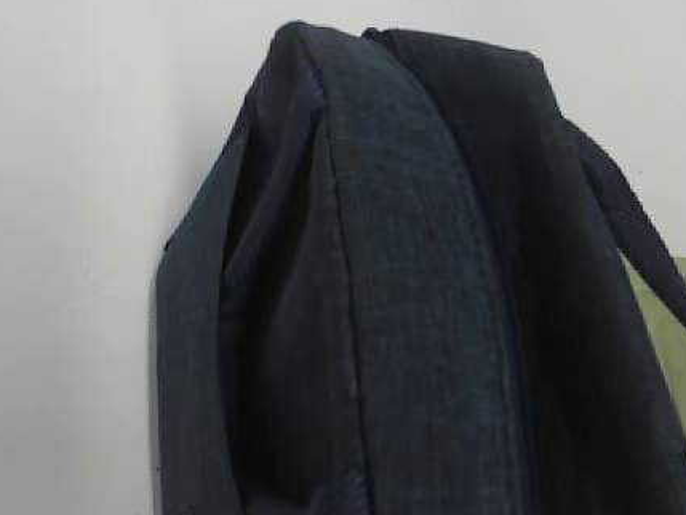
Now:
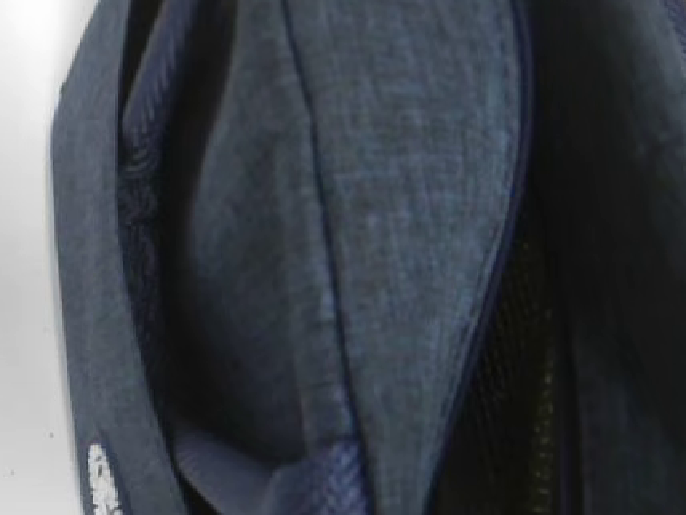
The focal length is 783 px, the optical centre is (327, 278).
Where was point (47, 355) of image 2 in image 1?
[133, 437]
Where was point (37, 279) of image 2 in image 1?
[133, 373]
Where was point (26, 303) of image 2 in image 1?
[121, 392]
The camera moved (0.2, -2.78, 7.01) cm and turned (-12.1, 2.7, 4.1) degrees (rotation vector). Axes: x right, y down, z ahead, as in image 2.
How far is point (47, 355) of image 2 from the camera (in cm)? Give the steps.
Same point in image 1: (133, 437)
Lens distortion: small
Without the rotation = (133, 437) rotated by (12.1, -2.7, -4.1) degrees = (104, 285)
Disparity in y = 285 - 355 = -70 px
Pixels from centre = 285 - 278 = 7 px
Depth = (focal length · move down - pixels from centre · move ahead) / disparity = (783 · (-2.78) - 7 · 7.01) / (-70) = (-2176.74 - 49.07) / (-70) = -2225.81 / (-70) = 31.8 cm
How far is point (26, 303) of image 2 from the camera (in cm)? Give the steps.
Same point in image 1: (121, 392)
Lens distortion: small
Without the rotation = (121, 392) rotated by (12.1, -2.7, -4.1) degrees = (86, 242)
Disparity in y = 242 - 303 = -61 px
Pixels from centre = 242 - 278 = -36 px
Depth = (focal length · move down - pixels from centre · move ahead) / disparity = (783 · (-2.78) - (-36) · 7.01) / (-61) = (-2176.74 - (-252.36)) / (-61) = -1924.38 / (-61) = 31.5 cm
